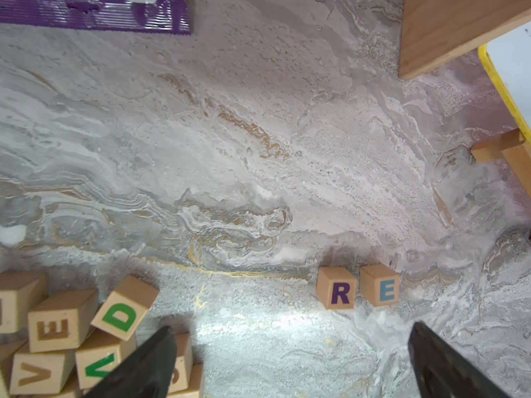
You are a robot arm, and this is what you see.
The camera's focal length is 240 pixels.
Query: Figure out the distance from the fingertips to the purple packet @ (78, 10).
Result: About 248 millimetres straight-line.
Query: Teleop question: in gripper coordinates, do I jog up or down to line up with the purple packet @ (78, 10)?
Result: Shift up.
